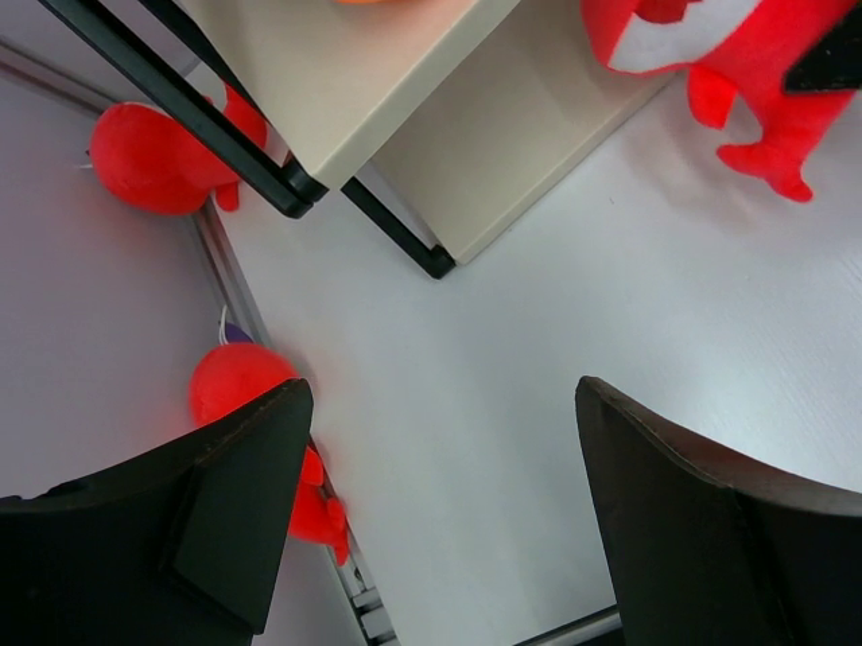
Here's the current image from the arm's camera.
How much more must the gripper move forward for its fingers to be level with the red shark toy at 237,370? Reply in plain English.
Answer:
Around 18.3 cm forward.
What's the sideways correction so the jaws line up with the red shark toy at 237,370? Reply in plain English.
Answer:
17.9 cm left, roughly.
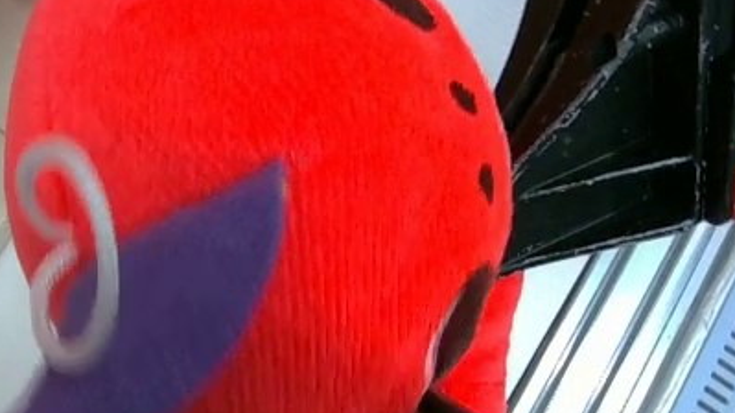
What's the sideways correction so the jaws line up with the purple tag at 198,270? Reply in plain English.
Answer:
0.9 cm left, roughly.
